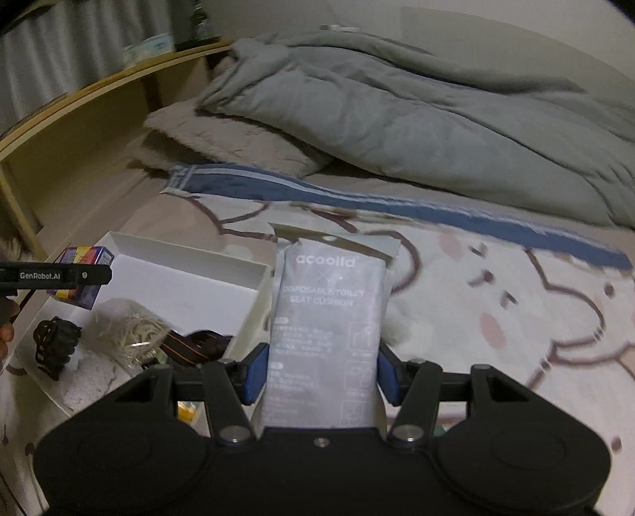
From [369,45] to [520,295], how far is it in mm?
729

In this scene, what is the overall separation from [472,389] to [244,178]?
1.817 feet

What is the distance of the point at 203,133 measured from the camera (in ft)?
1.77

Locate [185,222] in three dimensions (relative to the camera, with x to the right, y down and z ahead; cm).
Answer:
(-25.0, -9.6, 48.9)

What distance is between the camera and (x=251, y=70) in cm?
48.2

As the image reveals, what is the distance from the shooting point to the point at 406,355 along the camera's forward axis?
0.31 metres

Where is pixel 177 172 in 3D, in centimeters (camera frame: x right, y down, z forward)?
(-33.8, -23.7, 59.3)

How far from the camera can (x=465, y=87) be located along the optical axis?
1.983ft

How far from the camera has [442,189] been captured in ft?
1.83

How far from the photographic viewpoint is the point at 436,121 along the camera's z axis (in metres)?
0.53

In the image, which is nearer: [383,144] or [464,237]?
[464,237]

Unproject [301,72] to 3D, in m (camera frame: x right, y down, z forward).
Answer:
(-0.051, -0.455, 0.546)

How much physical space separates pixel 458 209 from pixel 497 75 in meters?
0.53

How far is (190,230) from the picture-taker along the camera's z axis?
1.572ft

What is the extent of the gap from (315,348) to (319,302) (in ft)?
0.07

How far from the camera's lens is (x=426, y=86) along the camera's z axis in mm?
571

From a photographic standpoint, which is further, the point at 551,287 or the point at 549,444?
the point at 551,287

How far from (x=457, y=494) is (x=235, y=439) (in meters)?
0.04

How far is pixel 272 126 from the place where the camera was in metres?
0.57

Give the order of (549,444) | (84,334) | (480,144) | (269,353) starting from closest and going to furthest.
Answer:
(549,444)
(269,353)
(84,334)
(480,144)

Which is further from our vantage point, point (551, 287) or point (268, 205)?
point (268, 205)

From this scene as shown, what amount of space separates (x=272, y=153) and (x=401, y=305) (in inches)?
16.15

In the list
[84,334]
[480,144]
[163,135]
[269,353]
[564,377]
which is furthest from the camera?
[163,135]
